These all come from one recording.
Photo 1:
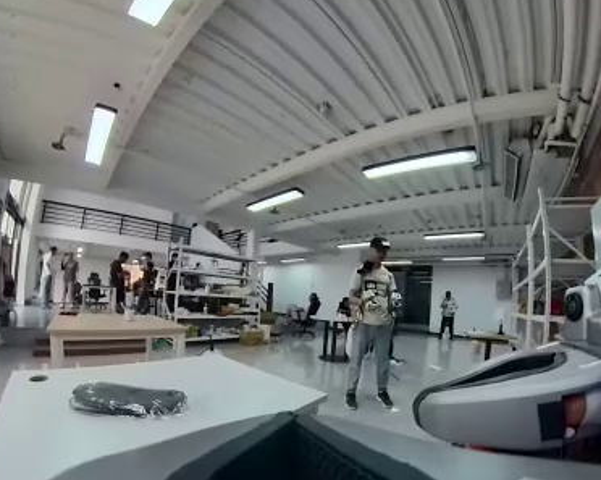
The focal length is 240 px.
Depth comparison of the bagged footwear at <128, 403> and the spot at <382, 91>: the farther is the spot at <382, 91>.
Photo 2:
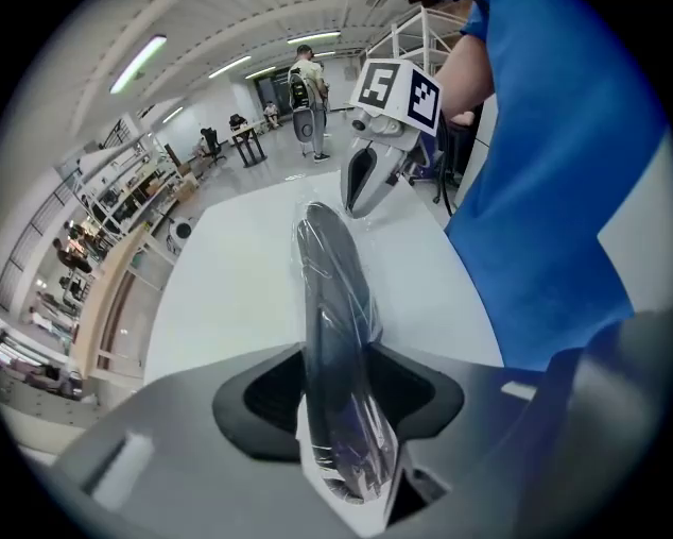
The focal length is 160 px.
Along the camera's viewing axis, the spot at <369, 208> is 0.19 m out.
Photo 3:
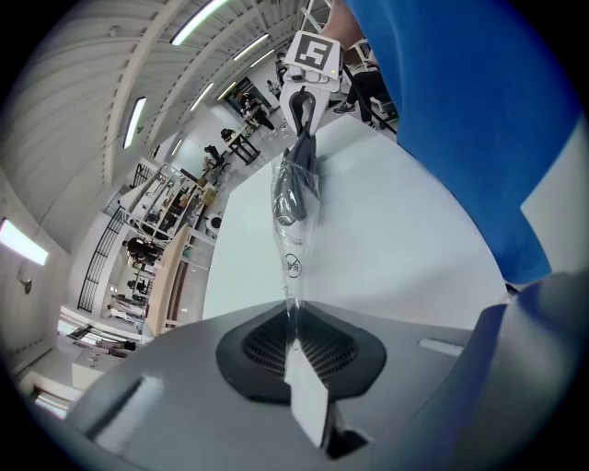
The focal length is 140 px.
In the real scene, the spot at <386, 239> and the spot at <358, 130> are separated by 0.34 m, point to point.
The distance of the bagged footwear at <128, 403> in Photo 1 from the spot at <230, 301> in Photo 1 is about 4.67 m.
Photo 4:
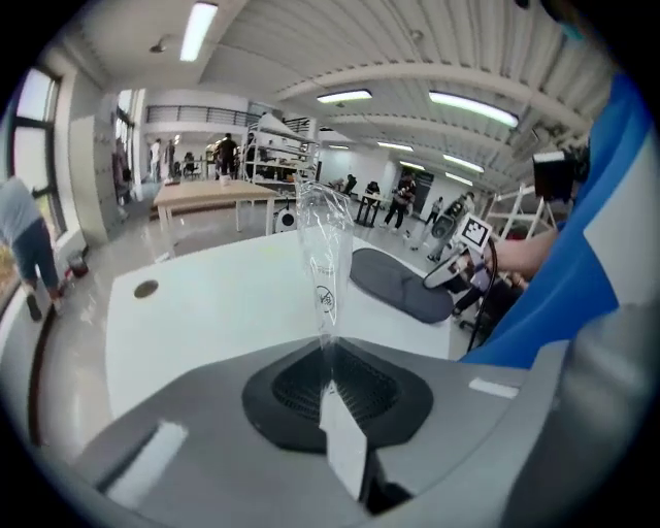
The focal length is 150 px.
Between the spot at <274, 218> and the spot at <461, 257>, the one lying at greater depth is the spot at <274, 218>.
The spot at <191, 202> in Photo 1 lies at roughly 4.80 m from the camera.
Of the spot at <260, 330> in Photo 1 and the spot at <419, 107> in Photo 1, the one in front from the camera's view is the spot at <419, 107> in Photo 1.
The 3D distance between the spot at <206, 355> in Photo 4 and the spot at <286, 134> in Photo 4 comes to 4.54 m.
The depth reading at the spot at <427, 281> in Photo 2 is 0.22 m.
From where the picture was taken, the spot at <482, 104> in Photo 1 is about 1.88 m away.
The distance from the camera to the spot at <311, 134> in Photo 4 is 3.83 m.
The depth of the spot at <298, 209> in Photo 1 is 5.11 m.
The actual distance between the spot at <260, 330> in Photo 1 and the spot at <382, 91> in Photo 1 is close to 4.38 m.
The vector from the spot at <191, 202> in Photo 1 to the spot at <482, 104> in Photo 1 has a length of 4.84 m.
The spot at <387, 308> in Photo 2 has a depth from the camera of 0.20 m.
